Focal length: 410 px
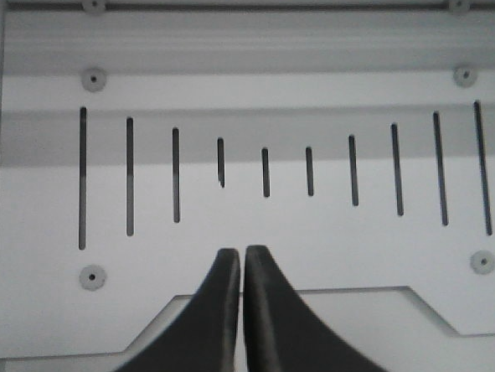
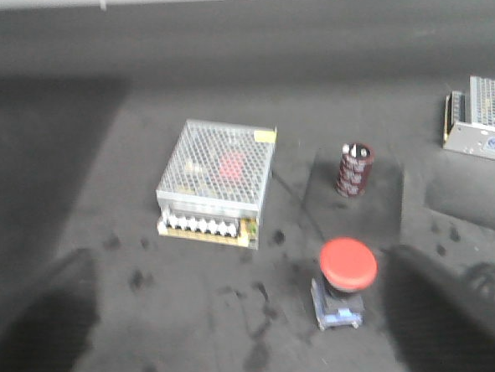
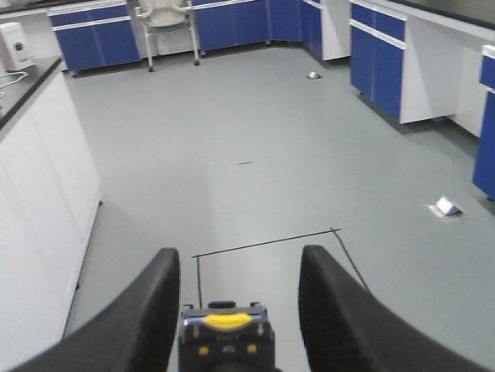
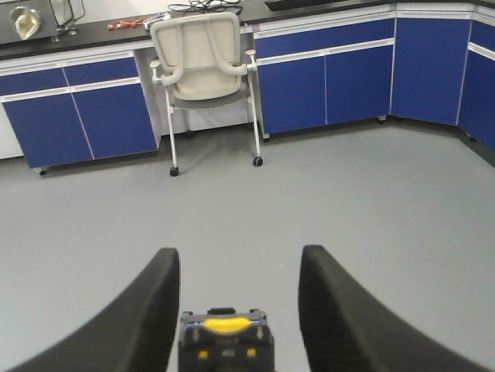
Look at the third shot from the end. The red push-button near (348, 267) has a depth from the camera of 287 mm.
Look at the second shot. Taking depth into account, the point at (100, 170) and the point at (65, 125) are 98 mm apart.
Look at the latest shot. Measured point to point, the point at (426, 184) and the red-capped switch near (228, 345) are 2062 mm apart.
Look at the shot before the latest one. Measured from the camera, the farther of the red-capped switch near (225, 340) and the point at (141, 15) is the point at (141, 15).
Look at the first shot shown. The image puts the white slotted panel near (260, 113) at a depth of 913 mm.
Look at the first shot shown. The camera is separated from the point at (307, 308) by 84 mm.
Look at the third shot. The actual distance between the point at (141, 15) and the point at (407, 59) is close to 2807 mm.
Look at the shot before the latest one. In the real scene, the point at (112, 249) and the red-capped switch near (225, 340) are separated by 1804 mm, point to point.
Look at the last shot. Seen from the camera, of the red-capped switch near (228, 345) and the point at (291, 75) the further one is the point at (291, 75).
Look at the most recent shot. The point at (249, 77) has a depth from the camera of 2279 mm.
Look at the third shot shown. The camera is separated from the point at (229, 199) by 2077 mm.
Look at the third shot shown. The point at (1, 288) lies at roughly 1101 mm from the camera.
